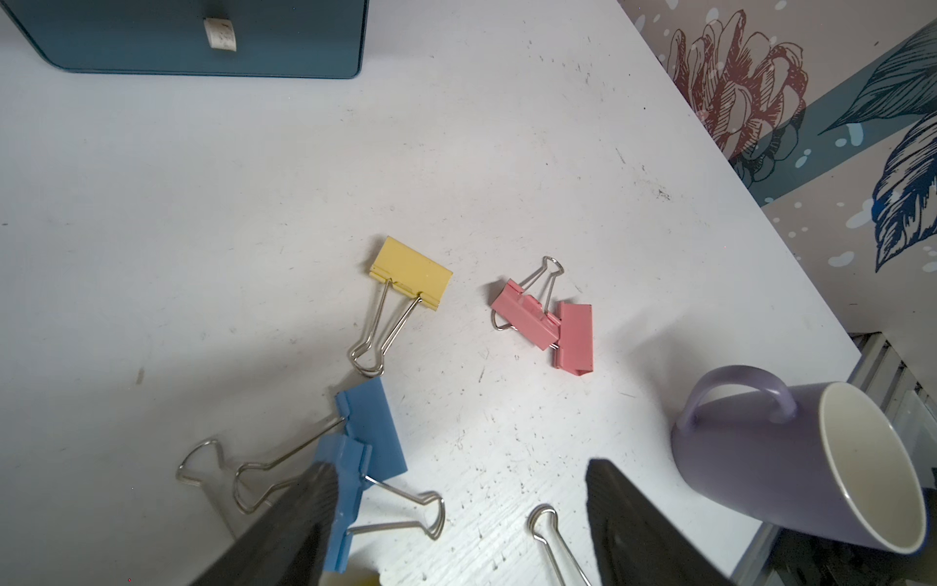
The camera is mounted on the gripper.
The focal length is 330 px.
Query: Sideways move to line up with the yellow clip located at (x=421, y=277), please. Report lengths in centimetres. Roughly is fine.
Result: Probably 3 centimetres to the left.
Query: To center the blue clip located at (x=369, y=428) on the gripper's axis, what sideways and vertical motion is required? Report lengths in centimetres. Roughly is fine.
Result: Go 5 centimetres to the left and 6 centimetres down.
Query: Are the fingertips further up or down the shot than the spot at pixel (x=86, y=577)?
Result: In the shot, the fingertips appear further up.
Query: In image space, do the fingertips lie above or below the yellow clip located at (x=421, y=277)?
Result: In the picture, the fingertips are below the yellow clip located at (x=421, y=277).
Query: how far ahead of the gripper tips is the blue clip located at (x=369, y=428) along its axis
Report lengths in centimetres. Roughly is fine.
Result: 7 centimetres more.
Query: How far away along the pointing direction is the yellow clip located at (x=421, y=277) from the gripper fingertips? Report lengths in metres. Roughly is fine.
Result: Around 0.14 metres to go.
